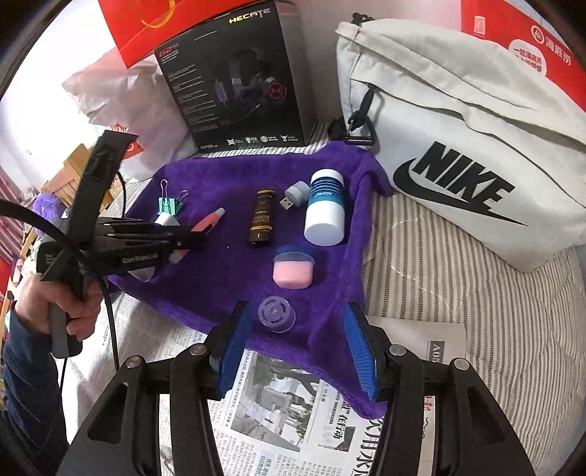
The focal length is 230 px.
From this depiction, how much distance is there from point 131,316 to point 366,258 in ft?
0.92

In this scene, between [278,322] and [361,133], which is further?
[361,133]

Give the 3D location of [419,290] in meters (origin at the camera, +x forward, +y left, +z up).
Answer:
(0.177, -0.108, -0.036)

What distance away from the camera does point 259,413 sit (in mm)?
144

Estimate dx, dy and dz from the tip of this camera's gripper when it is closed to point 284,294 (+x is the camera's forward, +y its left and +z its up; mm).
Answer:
(64, 12, -3)

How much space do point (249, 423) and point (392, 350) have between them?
143 millimetres

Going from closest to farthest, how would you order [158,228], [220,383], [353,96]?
[220,383] < [353,96] < [158,228]

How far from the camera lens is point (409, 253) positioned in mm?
198

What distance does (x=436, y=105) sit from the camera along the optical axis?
5.43 inches

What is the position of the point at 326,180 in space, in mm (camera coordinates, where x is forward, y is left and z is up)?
(213, -28, 67)

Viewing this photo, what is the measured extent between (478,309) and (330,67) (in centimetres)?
38.4

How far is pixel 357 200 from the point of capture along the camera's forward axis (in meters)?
0.20

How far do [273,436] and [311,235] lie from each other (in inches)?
6.92

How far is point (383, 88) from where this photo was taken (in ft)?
0.51

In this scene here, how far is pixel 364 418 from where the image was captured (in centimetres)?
12.7

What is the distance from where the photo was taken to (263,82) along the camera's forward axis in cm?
24.0

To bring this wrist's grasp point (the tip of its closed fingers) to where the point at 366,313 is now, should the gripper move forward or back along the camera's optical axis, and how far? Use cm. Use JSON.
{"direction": "forward", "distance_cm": 4.6}

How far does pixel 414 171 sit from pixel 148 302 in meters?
0.29

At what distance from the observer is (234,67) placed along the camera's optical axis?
0.730 ft

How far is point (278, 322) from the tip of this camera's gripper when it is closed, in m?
0.04

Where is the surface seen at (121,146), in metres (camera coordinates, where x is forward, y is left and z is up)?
(0.110, 0.125, 0.073)

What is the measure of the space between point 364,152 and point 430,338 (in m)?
0.19

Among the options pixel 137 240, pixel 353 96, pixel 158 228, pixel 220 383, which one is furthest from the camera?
pixel 158 228

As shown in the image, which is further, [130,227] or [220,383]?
[130,227]

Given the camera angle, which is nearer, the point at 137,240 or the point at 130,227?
the point at 137,240

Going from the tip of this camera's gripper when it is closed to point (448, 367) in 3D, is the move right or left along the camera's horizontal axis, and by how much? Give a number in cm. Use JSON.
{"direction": "right", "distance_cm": 5.9}

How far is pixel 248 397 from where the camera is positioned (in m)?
0.15
